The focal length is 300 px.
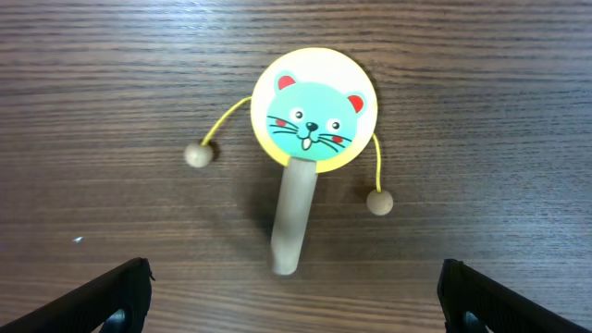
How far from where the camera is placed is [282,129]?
124 mm

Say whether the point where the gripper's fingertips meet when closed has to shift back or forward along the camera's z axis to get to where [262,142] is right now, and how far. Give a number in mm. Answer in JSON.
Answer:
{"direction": "forward", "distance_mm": 32}

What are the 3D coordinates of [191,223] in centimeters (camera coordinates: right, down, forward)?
(-5.7, 3.0, 16.0)

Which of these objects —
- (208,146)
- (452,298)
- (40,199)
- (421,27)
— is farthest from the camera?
(40,199)

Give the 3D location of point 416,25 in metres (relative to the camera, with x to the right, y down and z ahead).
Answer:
(0.045, -0.054, 0.113)

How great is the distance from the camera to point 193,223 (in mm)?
160

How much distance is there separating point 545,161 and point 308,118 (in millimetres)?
106

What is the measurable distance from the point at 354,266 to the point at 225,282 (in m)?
0.076

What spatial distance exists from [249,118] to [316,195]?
0.159 feet

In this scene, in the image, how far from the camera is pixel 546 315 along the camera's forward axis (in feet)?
0.198

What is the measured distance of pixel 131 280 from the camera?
0.276 ft

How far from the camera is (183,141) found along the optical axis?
141 millimetres

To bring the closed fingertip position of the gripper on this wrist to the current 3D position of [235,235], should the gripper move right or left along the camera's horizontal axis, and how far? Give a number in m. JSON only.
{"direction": "left", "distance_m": 0.032}

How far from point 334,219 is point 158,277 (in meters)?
0.113

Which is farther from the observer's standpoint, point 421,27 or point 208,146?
point 208,146

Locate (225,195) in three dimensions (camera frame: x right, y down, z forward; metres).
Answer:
(-0.036, 0.014, 0.151)

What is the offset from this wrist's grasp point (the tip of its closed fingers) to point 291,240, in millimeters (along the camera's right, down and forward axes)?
(-2, 0, 42)

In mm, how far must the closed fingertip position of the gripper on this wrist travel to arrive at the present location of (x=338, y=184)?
58

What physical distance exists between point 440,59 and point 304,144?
2.49 inches

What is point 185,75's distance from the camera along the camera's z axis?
0.129 meters

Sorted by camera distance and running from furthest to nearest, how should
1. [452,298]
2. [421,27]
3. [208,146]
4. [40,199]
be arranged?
[40,199]
[208,146]
[421,27]
[452,298]

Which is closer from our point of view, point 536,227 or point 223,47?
point 223,47

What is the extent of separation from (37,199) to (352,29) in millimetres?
185

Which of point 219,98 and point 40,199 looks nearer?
point 219,98

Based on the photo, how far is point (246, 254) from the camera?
16.6 cm

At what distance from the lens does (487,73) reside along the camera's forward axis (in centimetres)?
11.8

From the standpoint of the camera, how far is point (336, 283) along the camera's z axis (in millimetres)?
168
